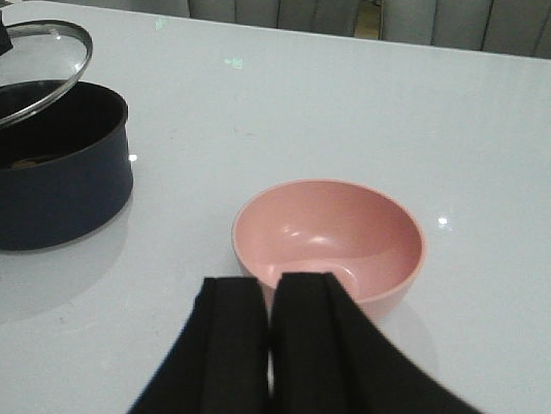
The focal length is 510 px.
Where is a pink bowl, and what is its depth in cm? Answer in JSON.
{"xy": [336, 227], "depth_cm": 41.3}
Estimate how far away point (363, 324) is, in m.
0.090
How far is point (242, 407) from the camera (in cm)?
7.4
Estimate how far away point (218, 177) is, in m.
0.521
